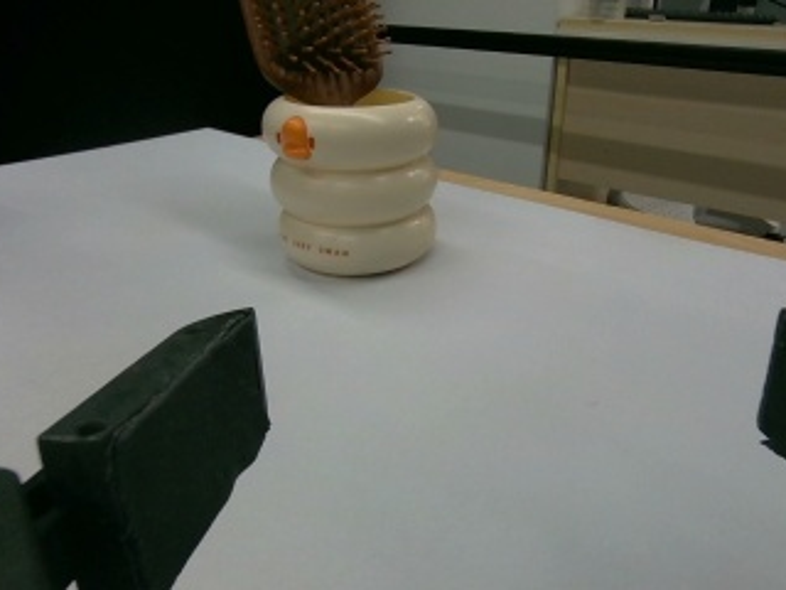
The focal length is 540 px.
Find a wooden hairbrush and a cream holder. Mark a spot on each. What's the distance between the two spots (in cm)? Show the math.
Wooden hairbrush: at (318, 38), depth ≈ 30.8 cm
Cream holder: at (354, 175), depth ≈ 29.9 cm
Offset in the image plane ≈ 8.5 cm
Depth offset = 30.8 − 29.9 = 0.9 cm
Total distance = √(offset in the image plane² + depth offset²) = √(8.5² + 0.9²) = 8.5 cm
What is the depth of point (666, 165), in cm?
140.0
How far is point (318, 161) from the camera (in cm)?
28.7
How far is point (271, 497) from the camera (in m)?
0.184
